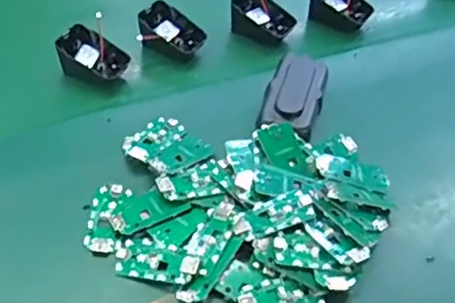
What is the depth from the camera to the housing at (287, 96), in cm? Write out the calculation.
Edges: (320, 61), (299, 135)
Real span parallel to the image plane ≈ 7.3 cm
Apparent span = √((320 - 299)² + (135 - 61)²) = 77 px
Focal length ≈ 620 px
Distance from the camera = focal length × real span / apparent span = 620 × 7.3 / 77 = 58.8 cm
